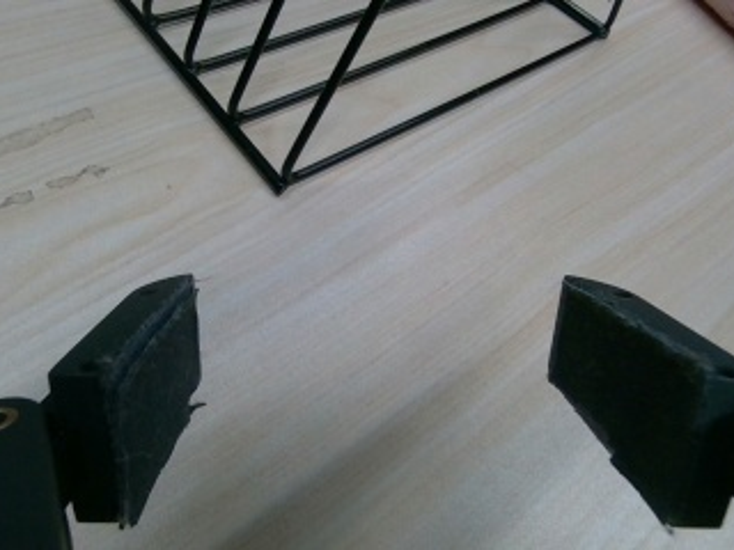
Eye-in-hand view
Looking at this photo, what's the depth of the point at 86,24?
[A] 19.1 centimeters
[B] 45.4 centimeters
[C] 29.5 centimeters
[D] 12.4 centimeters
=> A
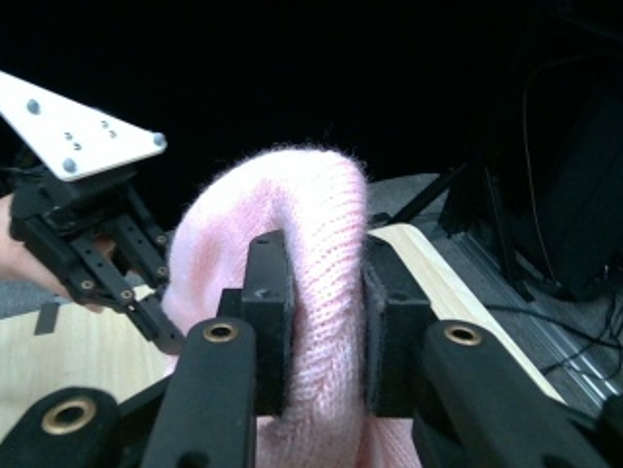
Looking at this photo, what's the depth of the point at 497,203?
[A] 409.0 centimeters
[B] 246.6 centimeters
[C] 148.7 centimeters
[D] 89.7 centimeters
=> C
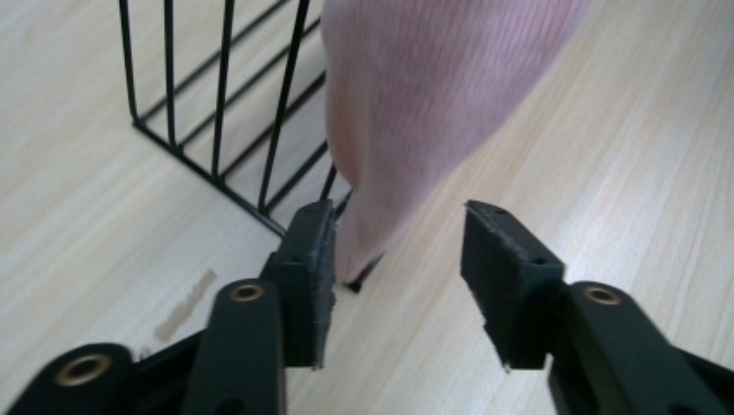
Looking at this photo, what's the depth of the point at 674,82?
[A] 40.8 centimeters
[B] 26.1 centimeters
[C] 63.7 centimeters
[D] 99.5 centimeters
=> B
